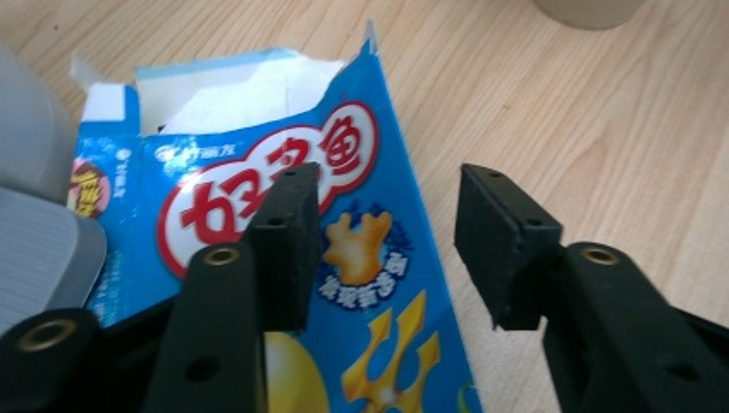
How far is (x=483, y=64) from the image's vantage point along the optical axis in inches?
6.17

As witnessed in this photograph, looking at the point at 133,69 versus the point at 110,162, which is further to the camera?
the point at 133,69

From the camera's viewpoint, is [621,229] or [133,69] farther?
[133,69]

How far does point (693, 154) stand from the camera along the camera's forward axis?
0.14 m

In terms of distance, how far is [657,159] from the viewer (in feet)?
0.46

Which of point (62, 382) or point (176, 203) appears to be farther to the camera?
point (176, 203)

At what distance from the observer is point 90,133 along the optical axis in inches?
4.92

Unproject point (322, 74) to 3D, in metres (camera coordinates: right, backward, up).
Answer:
(-0.016, -0.149, 0.052)

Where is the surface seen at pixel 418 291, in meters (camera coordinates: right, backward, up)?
(0.013, -0.084, -0.019)

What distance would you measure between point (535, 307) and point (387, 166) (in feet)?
0.15

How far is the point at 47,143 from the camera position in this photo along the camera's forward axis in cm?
11.7

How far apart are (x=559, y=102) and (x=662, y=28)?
0.07 meters

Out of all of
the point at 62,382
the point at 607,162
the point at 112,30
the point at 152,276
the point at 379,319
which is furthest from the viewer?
the point at 112,30

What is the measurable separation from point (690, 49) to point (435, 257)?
6.64 inches

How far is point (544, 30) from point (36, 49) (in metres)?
0.22

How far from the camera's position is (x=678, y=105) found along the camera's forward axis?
5.89 inches

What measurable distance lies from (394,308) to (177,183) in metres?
0.09

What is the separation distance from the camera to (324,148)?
12.4 cm

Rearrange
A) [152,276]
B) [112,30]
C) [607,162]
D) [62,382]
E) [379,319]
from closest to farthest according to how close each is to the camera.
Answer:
[62,382] → [379,319] → [152,276] → [607,162] → [112,30]

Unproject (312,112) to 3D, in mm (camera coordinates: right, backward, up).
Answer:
(-19, -139, 35)

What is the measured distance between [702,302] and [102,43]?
0.25 m

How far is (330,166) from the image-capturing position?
10.6 cm

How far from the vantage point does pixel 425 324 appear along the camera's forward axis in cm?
8.2
